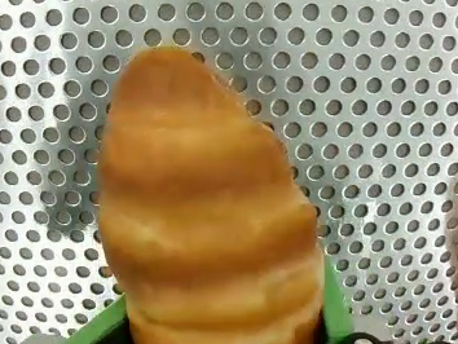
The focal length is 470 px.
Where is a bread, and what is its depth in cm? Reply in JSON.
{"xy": [206, 220], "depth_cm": 9.9}
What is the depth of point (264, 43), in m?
0.131
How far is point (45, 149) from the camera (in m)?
0.137
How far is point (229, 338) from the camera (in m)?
0.103
